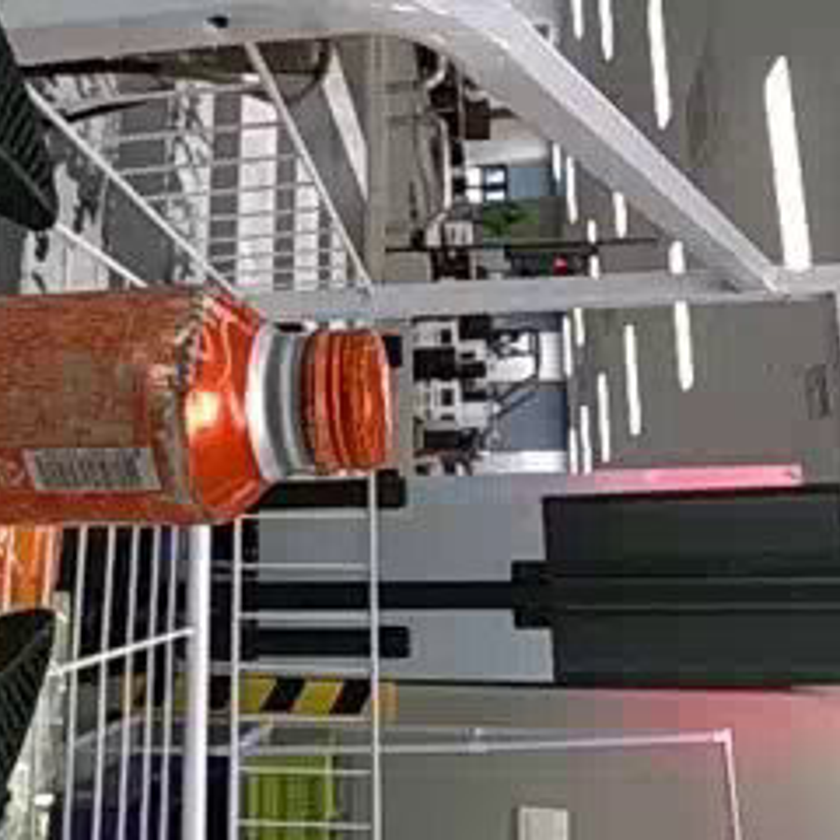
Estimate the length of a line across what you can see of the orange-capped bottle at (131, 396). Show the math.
Real size ≈ 5.8 cm
Edge pixels: (131, 292), (131, 519)
Size in the image = 519 - 292 = 227 px
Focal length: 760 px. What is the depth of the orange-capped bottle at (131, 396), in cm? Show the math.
Depth = focal length * real size / size in the image = 760 * 5.8 / 227 = 19.4 cm
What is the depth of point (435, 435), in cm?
811.6
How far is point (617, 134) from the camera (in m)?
0.246
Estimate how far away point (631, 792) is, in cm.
182.8
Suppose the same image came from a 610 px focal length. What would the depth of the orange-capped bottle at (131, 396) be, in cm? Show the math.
Depth = focal length * real size / size in the image = 610 * 5.8 / 227 = 15.6 cm
